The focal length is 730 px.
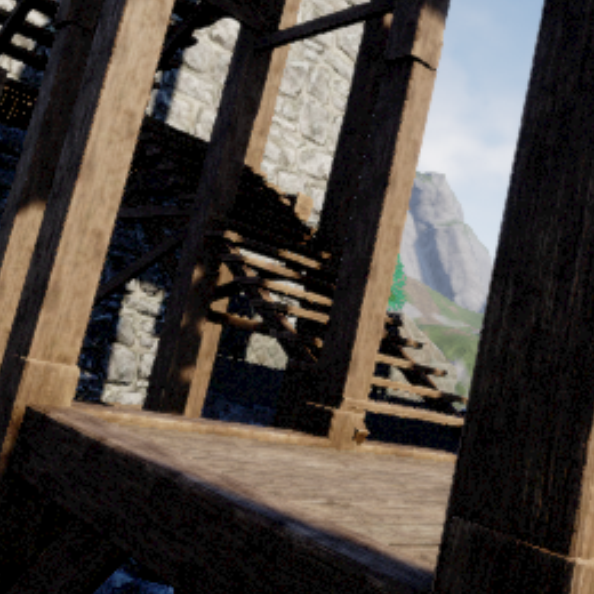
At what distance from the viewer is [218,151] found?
23.2ft

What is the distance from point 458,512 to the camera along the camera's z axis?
5.14 ft

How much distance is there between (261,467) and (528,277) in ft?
7.08

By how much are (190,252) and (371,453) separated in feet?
9.43

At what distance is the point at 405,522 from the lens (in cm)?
277

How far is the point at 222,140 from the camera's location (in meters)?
7.04

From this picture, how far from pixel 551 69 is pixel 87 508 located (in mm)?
2338

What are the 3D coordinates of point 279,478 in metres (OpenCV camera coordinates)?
(-0.06, 0.78, 3.22)

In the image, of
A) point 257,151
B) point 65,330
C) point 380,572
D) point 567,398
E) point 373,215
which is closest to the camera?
point 567,398

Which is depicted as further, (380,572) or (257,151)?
(257,151)

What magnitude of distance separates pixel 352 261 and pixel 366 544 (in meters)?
3.30

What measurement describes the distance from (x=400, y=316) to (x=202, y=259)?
288 centimetres

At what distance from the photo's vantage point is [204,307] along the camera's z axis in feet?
22.9

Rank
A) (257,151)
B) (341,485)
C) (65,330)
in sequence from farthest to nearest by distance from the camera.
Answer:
(257,151) → (65,330) → (341,485)

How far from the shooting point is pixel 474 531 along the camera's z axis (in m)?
1.52

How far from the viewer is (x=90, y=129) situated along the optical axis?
381 centimetres

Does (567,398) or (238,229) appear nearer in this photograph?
(567,398)

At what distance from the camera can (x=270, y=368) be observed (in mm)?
10045

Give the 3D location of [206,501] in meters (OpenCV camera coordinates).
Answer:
(-0.27, 0.64, 2.37)

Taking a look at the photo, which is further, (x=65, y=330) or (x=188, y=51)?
(x=188, y=51)

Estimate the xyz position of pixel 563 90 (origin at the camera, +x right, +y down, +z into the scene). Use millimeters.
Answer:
(609, -472, 1595)

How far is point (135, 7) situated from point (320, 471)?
8.45 ft

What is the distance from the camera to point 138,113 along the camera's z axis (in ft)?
12.9
